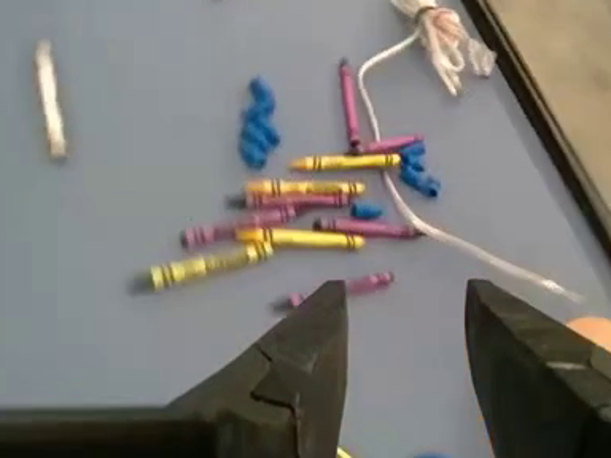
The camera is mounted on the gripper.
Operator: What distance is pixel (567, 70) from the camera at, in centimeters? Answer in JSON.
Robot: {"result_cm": 218.2}
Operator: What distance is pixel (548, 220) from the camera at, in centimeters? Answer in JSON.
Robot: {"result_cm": 45.7}
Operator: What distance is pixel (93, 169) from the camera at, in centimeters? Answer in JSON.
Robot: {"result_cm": 33.7}
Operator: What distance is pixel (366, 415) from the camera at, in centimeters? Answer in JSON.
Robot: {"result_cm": 32.5}
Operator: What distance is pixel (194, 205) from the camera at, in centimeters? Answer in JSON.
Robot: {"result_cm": 34.9}
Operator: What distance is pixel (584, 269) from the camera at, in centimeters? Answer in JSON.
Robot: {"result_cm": 44.6}
